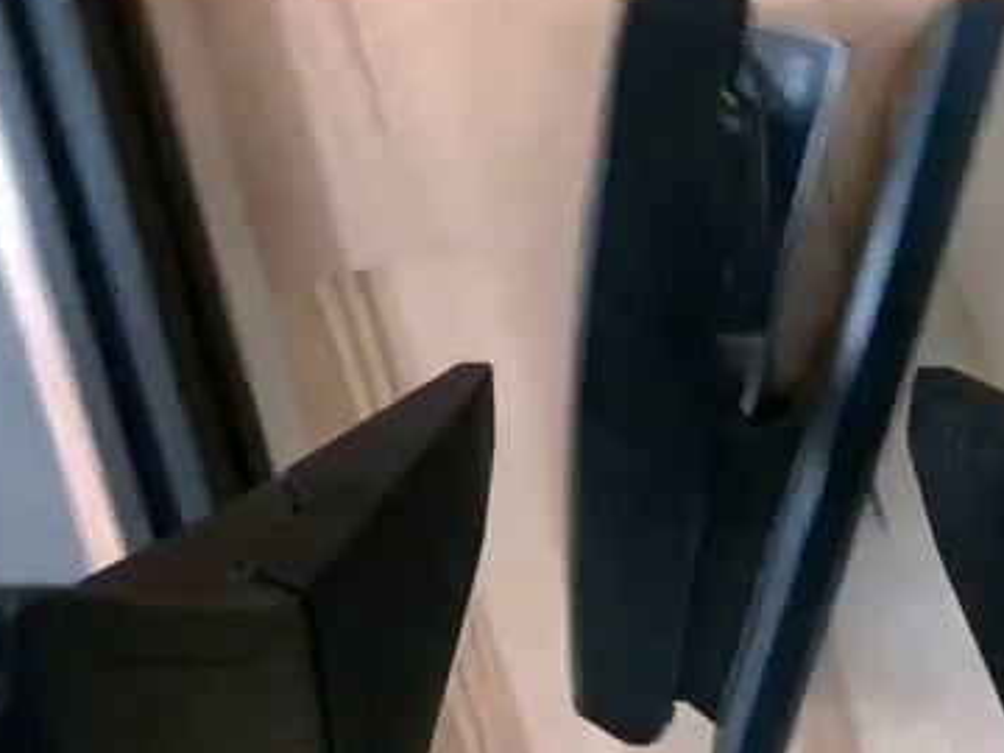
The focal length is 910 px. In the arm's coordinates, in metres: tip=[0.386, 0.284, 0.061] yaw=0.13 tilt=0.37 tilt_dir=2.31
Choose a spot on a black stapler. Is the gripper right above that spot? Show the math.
Black stapler: pixel (754, 341)
Where the gripper would land: (736, 394)
Error right in the image ≈ 0.002 m
Error up in the image ≈ 0.008 m
Image right, in the arm's axes = (cos(yaw), sin(yaw)) = (cos(0.13), sin(0.13)) = (0.992, 0.130)
Image up, in the arm's axes = (-sin(yaw), cos(yaw)) = (-0.130, 0.992)
Move = error right × image right + error up × image up = 0.002 × (0.992, 0.130) + 0.008 × (-0.130, 0.992) = (0.001, 0.008) m
Target = tip + move = (0.386, 0.284) + (0.001, 0.008) = (0.387, 0.292) m
Length of the move = √(0.001² + 0.008²) = 0.008 m
Lined up (within 0.02 m)? 0.008 < 0.02, so yes
